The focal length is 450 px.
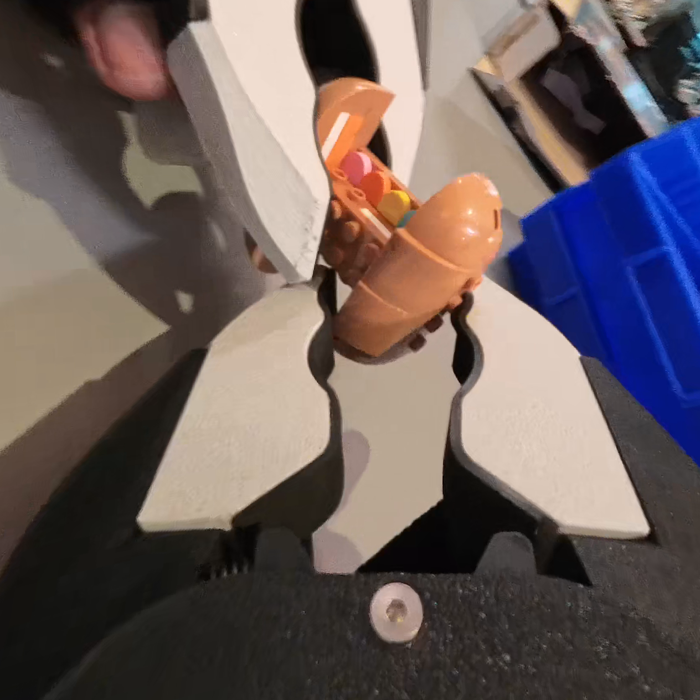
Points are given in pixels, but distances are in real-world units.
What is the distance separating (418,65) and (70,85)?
0.122 metres

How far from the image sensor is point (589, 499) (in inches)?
2.59

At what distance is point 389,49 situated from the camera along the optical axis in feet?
0.383

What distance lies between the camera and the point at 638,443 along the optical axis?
0.239ft

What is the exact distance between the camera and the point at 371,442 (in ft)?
0.621

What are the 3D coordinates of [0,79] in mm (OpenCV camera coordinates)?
(-109, -87, 145)

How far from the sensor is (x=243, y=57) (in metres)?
0.085

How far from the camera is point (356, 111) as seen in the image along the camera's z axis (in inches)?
4.16

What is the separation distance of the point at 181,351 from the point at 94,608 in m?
0.101

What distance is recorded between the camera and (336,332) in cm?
11.5

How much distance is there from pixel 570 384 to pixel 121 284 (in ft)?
0.442

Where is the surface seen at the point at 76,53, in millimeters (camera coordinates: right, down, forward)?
(-98, -108, 162)

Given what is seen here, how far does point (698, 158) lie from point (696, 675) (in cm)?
29.4

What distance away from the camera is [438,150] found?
0.301 meters

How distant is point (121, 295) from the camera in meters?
0.147

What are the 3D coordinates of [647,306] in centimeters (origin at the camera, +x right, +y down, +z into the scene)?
(15.6, -2.3, 21.6)
